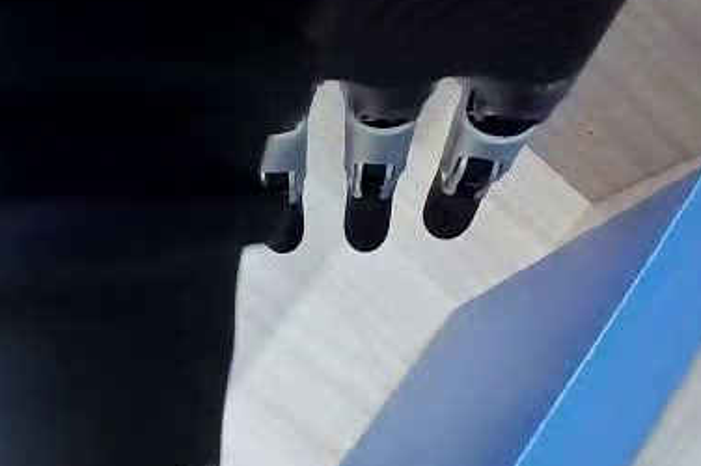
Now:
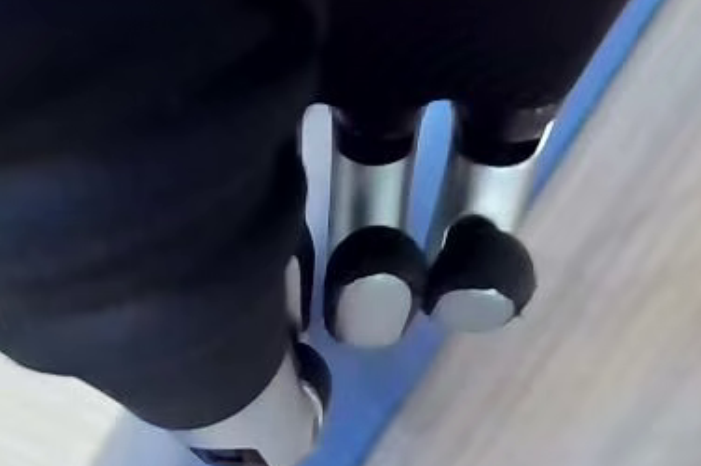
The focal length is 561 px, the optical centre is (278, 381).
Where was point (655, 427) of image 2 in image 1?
out of view
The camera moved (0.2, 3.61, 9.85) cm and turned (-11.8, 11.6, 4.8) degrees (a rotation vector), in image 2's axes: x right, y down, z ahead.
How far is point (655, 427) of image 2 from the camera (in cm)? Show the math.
In image 1: out of view, so can't triangulate
Estimated depth ≈ 10.5 cm
